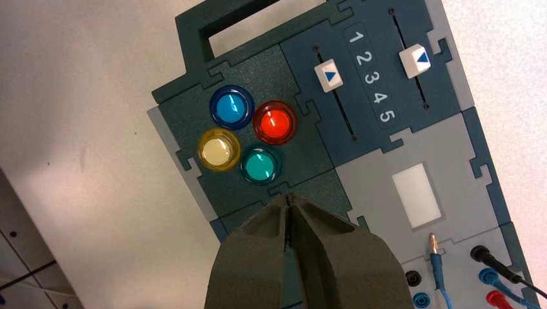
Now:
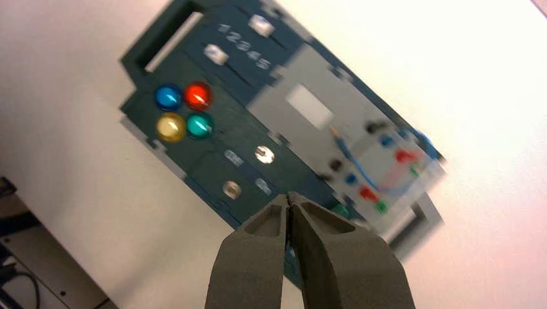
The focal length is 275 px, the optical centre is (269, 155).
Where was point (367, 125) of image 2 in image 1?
[477, 250]
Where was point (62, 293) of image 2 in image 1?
[13, 235]
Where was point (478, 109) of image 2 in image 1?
out of view
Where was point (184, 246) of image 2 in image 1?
[173, 259]
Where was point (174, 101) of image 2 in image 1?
[238, 116]
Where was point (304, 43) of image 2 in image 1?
[458, 113]
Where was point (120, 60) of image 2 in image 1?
[177, 17]
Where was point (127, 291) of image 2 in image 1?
[90, 280]
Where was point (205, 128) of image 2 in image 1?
[267, 171]
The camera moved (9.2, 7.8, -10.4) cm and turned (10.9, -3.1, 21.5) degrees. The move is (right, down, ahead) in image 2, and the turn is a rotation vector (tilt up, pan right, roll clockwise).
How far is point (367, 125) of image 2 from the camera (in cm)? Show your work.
Match in image 1: (477, 250)
Lens distortion: small
Without the rotation = (477, 250) rotated by (-10.9, 3.1, -21.5) degrees = (548, 219)
Parallax in x = 548 - 367 = 181 px
Pixels from centre = 548 - 269 = 279 px
Depth = (focal length * move right - pixels from centre * move ahead) / parallax = (275 * 9.2 - 279 * (-10.4)) / 181 = (2530 - (-2901.6)) / 181 = 5431.6 / 181 = 30.0 cm
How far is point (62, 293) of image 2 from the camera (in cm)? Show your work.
Match in image 1: (13, 235)
Lens distortion: small
Without the rotation = (13, 235) rotated by (-10.9, 3.1, -21.5) degrees = (72, 384)
Parallax in y = 384 - 293 = 91 px
Pixels from centre = 384 - 155 = 229 px
Depth = (focal length * move down - pixels from centre * move ahead) / parallax = (275 * 7.8 - 229 * (-10.4)) / 91 = (2145 - (-2381.6)) / 91 = 4526.6 / 91 = 49.7 cm
